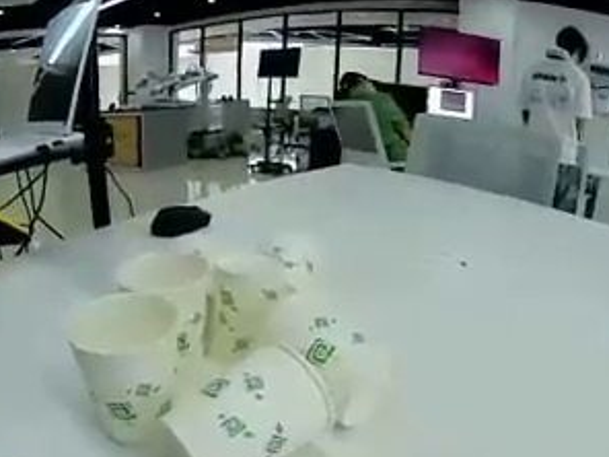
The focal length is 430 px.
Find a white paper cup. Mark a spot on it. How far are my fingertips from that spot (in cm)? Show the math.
Where the fingertips would meet: pixel (313, 450), depth ~ 12.8 cm
White paper cup: pixel (309, 326), depth ~ 30.1 cm
Forward = object depth - fingertip depth = 30.1 - 12.8 = 17.3 cm
Right of the fingertips ~ 1.1 cm
Down from the fingertips ~ -1.9 cm
Total distance = sqrt(forward**2 + right**2 + down**2) = sqrt(17.3**2 + 1.1**2 + (-1.9)**2) = 17.4 cm
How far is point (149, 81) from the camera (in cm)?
471.7
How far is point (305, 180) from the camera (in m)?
1.044
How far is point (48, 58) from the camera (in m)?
0.654
